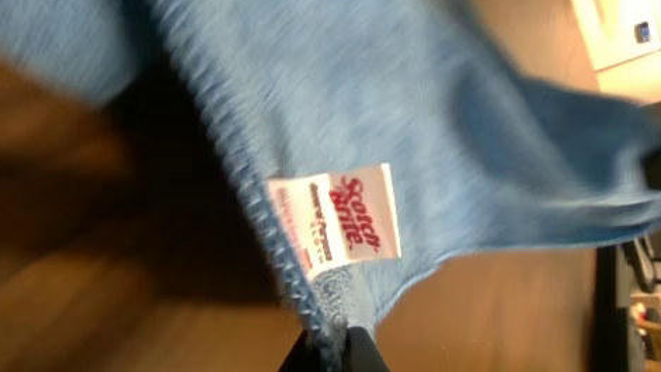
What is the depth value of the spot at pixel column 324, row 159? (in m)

about 0.164 m

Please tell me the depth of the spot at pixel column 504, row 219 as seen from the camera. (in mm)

about 227 mm

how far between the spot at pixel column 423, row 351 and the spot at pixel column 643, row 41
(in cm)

about 395.7 cm

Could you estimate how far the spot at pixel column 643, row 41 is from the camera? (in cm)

about 327.1 cm

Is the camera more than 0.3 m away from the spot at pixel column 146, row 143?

nope

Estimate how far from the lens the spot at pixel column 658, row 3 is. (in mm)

about 3130 mm

